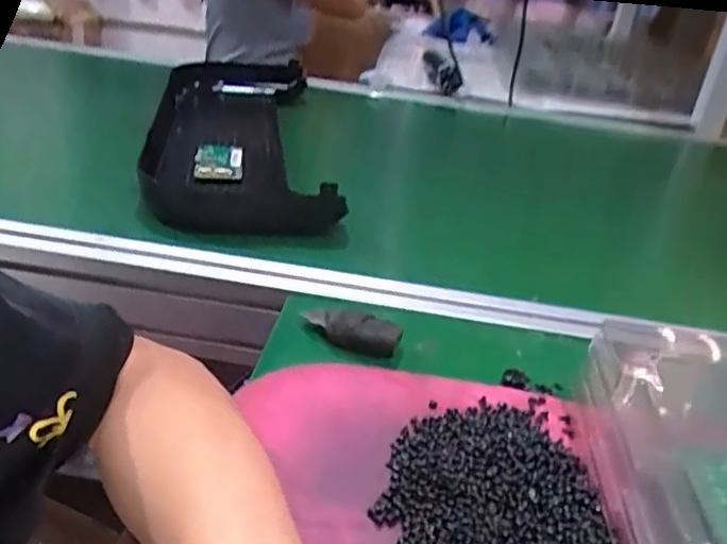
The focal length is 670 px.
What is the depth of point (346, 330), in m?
0.450
